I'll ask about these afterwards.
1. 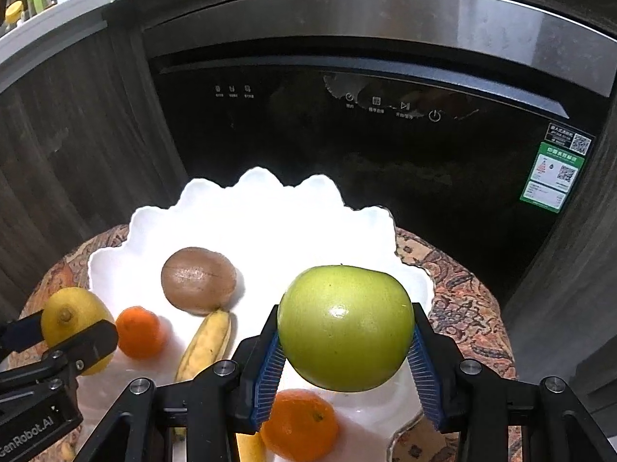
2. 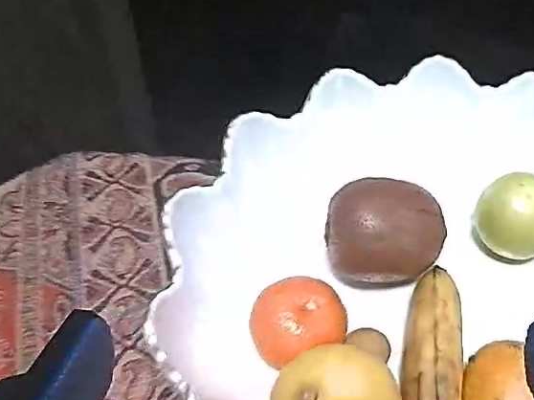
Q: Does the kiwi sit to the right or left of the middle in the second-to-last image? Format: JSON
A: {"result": "left"}
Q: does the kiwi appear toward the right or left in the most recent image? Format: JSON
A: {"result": "right"}
